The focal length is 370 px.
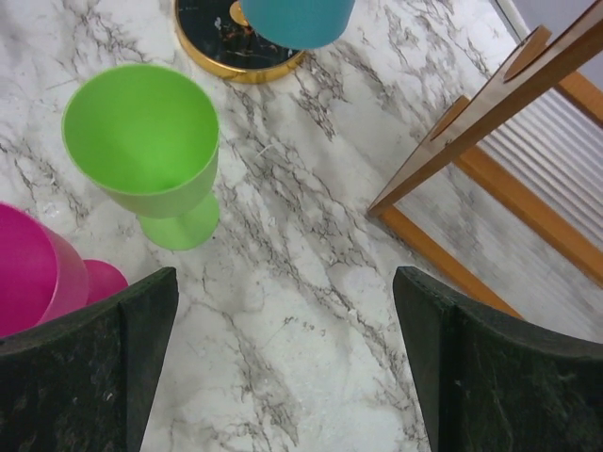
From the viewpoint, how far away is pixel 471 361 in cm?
8.4

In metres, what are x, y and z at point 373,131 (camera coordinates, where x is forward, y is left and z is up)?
(0.433, -0.082, 0.113)

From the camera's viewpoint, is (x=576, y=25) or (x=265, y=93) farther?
(x=265, y=93)

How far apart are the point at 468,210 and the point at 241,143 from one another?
269 millimetres

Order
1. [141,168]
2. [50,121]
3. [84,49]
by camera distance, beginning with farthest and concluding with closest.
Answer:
1. [84,49]
2. [50,121]
3. [141,168]

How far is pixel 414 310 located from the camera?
124mm

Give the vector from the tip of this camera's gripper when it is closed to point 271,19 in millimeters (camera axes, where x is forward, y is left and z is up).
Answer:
(99, 14, 159)

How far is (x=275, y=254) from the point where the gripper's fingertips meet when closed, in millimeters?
225

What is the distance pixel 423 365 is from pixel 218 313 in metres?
0.263

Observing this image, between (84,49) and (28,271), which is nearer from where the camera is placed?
(28,271)

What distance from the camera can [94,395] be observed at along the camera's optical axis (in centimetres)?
8.7

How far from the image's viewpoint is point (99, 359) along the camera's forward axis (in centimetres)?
8.8

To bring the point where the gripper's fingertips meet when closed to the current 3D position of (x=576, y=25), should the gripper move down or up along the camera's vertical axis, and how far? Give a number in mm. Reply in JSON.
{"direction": "up", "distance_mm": 115}

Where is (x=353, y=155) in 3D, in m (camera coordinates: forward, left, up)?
(0.419, -0.057, 0.081)

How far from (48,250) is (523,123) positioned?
1.167ft

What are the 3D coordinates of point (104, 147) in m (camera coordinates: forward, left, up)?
(0.242, 0.131, 0.053)

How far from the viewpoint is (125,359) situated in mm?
102

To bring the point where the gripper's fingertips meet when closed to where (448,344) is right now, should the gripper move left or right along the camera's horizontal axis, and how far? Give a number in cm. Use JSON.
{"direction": "right", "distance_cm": 4.5}

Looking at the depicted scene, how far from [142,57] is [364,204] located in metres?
0.288

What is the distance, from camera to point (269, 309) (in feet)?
1.176

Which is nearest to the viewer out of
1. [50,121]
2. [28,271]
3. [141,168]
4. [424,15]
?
[28,271]

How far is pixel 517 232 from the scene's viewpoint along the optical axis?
1.427 feet

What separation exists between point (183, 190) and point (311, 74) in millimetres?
287

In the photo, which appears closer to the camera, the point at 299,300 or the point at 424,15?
the point at 299,300

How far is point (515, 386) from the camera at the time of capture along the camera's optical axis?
67mm

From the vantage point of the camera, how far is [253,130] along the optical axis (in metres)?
0.402

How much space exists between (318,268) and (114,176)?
206 millimetres
